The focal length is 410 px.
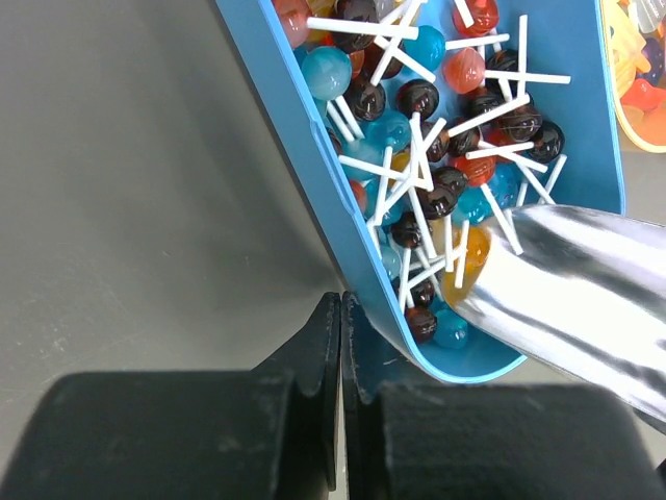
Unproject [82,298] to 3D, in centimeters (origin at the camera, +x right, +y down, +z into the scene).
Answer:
(-7.9, 1.5, 12.4)

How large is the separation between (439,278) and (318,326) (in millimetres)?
66

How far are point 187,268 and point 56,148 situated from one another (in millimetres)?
50

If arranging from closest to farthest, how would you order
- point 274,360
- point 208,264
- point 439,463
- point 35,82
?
point 439,463, point 274,360, point 35,82, point 208,264

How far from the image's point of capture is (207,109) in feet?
0.414

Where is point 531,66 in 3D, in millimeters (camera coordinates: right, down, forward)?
(71, -68, 149)

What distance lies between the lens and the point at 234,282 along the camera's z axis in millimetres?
143

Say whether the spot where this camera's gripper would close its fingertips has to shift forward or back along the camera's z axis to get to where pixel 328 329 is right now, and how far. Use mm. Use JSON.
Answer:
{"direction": "back", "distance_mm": 43}

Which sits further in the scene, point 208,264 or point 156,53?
point 208,264

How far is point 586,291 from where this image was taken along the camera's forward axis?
12.8 cm

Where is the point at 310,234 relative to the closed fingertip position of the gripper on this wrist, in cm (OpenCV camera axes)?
(-1.1, -2.5, 0.1)

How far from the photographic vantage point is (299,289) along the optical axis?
6.05 inches

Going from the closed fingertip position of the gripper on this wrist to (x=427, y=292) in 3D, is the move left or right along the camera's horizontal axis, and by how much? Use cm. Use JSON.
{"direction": "right", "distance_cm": 3.3}

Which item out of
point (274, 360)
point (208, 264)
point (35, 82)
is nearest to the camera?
point (274, 360)

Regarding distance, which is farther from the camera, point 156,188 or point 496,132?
point 496,132

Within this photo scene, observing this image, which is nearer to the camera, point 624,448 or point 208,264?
point 624,448

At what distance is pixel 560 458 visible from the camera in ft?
0.100

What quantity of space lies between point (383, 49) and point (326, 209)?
52 millimetres

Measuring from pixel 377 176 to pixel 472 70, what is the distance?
0.052 m

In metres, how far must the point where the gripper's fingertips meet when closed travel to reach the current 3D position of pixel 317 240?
0.025

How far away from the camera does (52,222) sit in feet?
0.381

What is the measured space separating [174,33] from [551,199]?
5.77 inches

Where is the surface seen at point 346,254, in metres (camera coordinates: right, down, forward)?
(0.002, 0.001, 0.127)

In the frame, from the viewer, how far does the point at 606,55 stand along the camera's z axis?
5.13 inches

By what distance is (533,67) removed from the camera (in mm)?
149

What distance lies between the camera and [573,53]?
0.445 feet

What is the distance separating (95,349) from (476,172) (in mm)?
144
